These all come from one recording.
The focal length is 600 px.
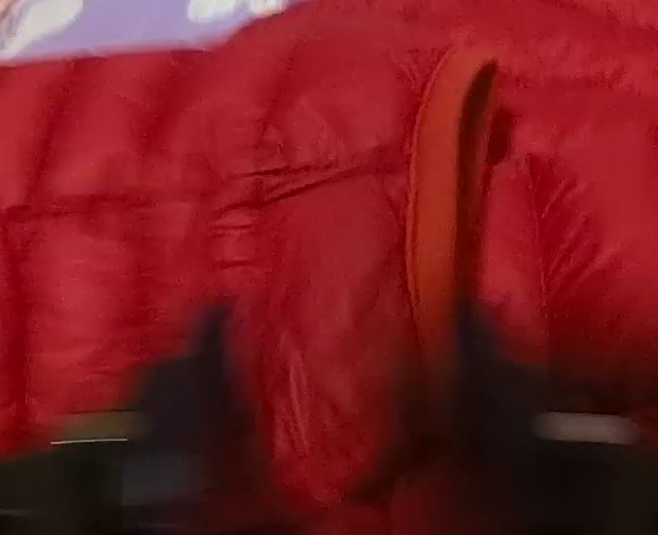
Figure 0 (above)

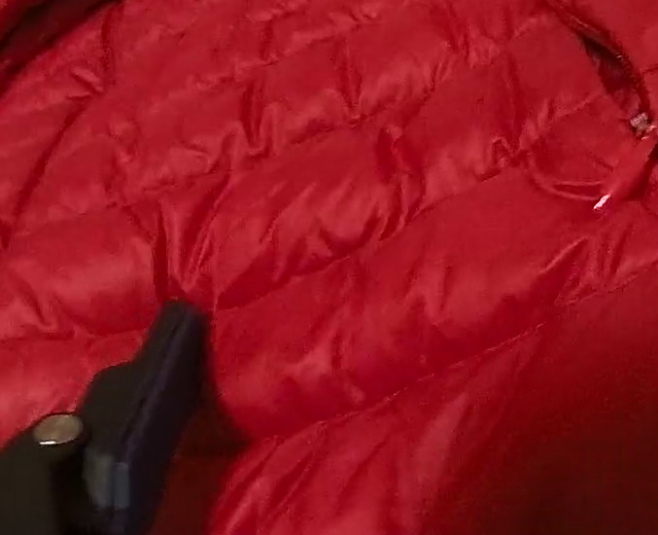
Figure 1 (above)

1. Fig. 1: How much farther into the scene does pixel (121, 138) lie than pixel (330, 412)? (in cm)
Depth difference is 6.8 centimetres.
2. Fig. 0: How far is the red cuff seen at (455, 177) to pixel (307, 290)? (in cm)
It's about 3.9 centimetres.
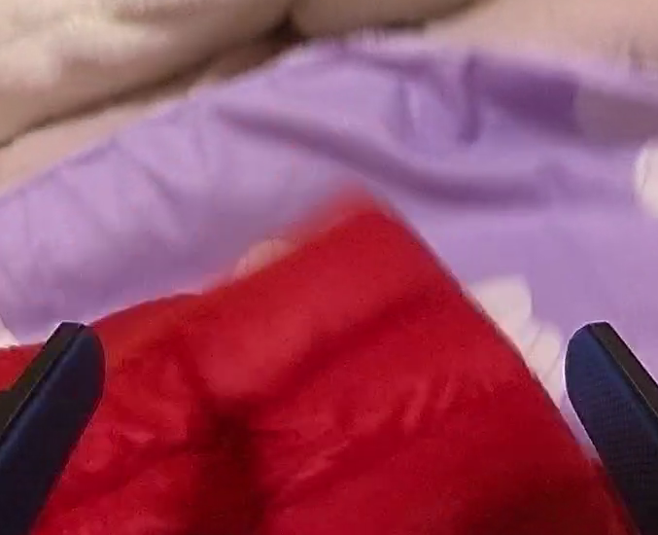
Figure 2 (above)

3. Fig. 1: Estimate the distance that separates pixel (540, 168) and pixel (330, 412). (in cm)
That's roughly 5.5 centimetres.
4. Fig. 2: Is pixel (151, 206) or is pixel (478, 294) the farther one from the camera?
The farther one is pixel (151, 206).
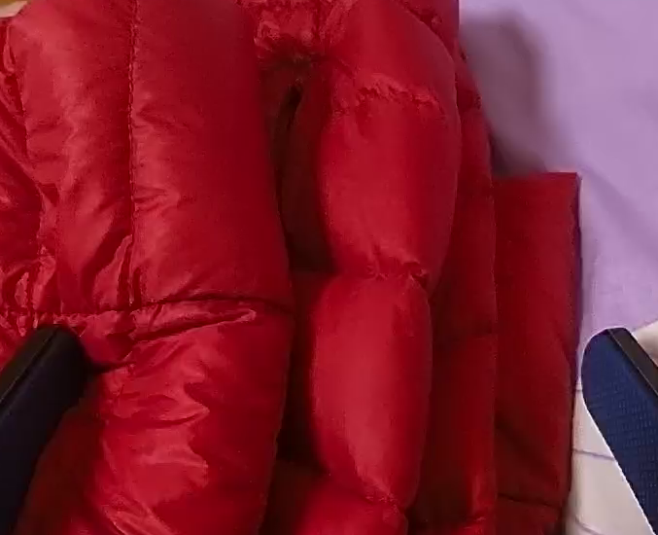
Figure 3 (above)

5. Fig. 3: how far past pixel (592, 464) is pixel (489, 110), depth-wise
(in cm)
by 7.1 centimetres
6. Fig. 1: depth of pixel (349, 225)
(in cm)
10.9 centimetres from the camera.
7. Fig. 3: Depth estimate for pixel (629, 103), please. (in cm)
The depth is 15.2 centimetres.
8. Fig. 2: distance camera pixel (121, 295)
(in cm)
Pixel (121, 295) sits about 32.4 centimetres away.
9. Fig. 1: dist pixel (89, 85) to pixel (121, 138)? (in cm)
That's roughly 9.0 centimetres.
